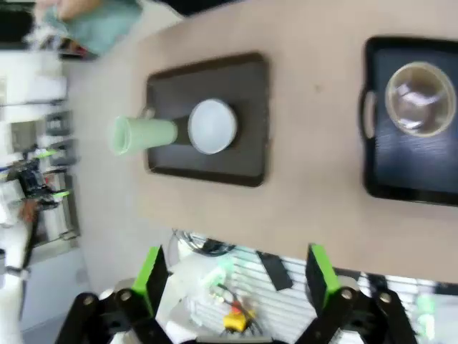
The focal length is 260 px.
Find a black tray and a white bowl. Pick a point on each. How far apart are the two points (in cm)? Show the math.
Black tray: pixel (234, 79), depth ≈ 56.0 cm
White bowl: pixel (212, 125), depth ≈ 59.1 cm
Difference in the image plane ≈ 11.4 cm
Depth difference = 59.1 - 56.0 = 3.1 cm
Straight-line distance = √(difference in the image plane² + depth difference²) = √(11.4² + 3.1²) = 11.8 cm
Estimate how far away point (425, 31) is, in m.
0.319
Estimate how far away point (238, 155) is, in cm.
58.3
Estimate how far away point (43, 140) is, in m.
2.999
